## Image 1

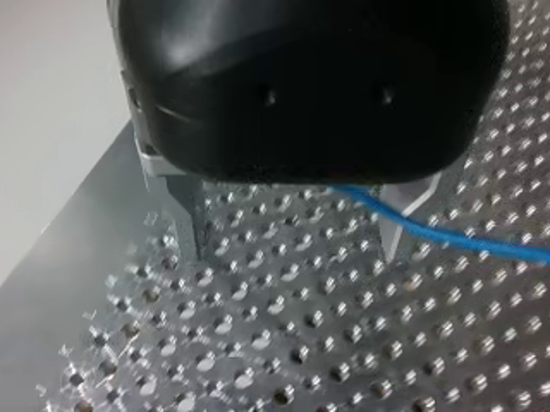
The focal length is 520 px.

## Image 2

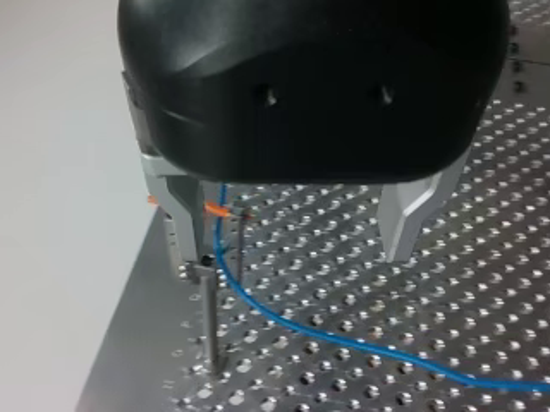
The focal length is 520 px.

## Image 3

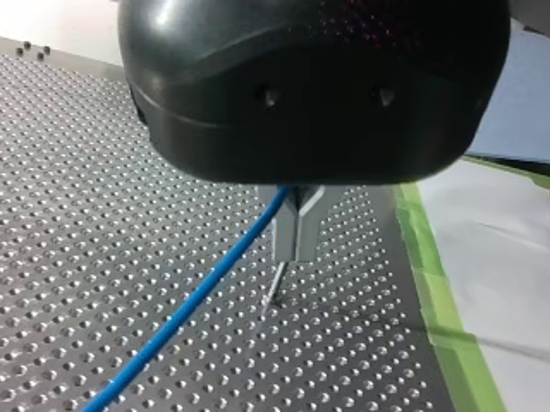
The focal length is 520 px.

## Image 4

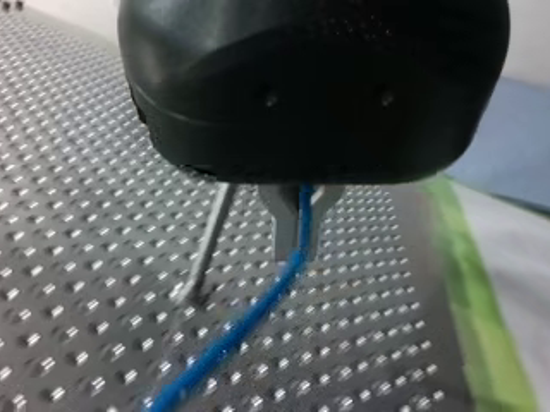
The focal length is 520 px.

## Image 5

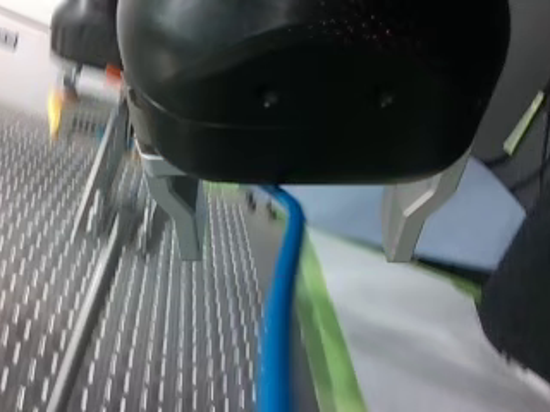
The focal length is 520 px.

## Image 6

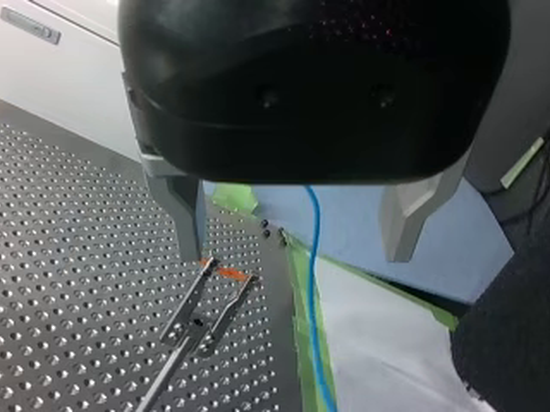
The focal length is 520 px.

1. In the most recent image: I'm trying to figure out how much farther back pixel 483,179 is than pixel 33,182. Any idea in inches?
27.7 inches
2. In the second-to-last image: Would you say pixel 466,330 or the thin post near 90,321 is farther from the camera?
Pixel 466,330
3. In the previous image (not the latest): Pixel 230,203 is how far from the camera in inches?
25.2 inches
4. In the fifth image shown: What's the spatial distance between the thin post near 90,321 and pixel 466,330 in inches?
21.7 inches
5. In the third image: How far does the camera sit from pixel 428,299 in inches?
21.3 inches
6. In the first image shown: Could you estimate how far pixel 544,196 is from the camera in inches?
12.1 inches
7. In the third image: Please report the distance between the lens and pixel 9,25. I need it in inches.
47.3 inches
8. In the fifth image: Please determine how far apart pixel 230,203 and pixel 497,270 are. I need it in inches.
14.4 inches
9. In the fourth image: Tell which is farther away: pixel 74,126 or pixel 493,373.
Pixel 74,126
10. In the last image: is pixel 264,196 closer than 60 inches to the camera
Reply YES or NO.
YES
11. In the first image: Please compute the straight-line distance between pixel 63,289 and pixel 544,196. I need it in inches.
10.7 inches
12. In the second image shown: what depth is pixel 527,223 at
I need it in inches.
16.0 inches
